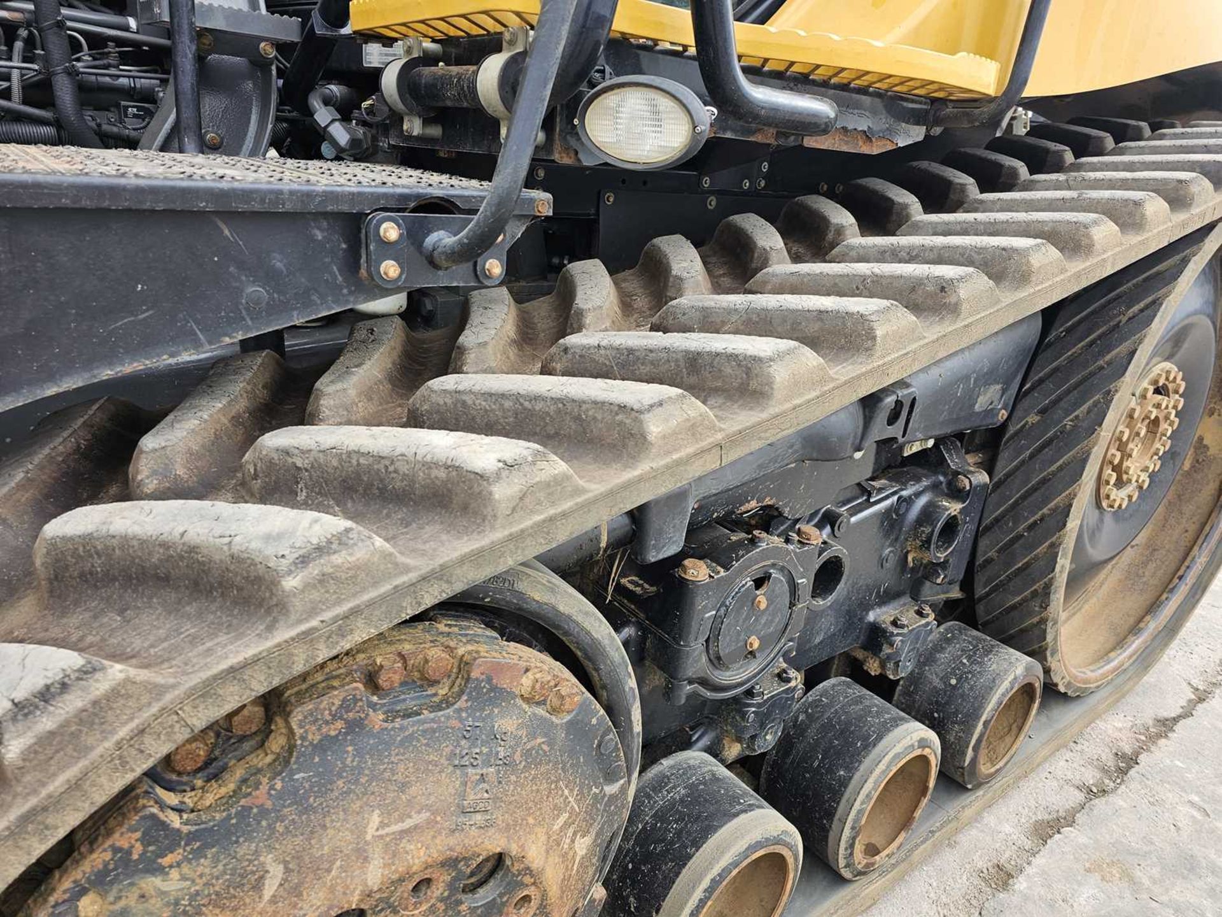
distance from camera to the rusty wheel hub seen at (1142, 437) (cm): 230
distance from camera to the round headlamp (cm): 137
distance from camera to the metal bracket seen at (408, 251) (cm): 129
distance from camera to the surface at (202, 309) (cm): 119
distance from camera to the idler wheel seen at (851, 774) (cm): 189
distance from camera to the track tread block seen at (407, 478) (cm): 114
